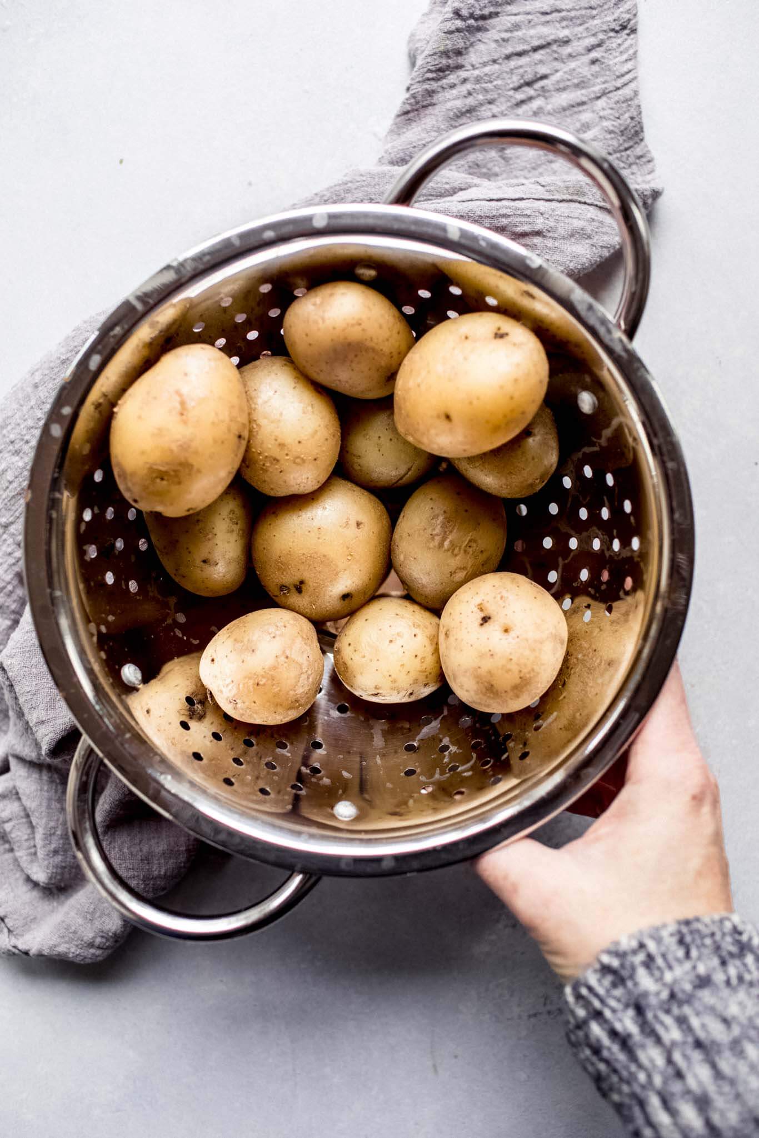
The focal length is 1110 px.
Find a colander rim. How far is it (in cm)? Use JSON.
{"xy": [320, 841], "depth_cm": 39.6}
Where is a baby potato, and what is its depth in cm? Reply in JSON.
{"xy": [179, 432], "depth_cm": 38.2}
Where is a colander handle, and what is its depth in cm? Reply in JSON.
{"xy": [574, 155], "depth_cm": 38.3}
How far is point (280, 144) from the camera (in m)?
0.554
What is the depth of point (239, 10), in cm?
55.5
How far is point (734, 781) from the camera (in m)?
0.539
